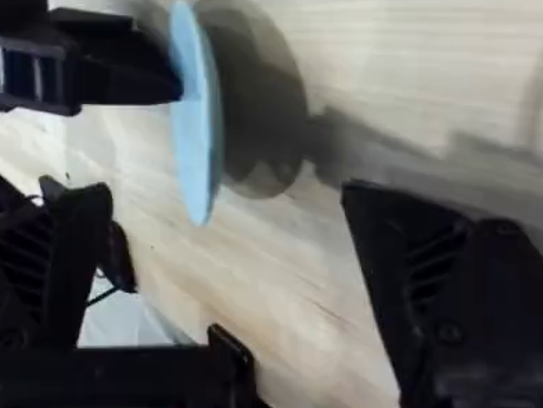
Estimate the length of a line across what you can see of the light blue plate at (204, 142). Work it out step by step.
True size ≈ 10.1 cm
Edges: (194, 12), (199, 223)
Apparent size = √((199 − 194)² + (223 − 12)²) = 211 px
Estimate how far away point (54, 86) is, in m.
0.263
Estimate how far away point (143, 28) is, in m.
0.323
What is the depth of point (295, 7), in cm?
21.9
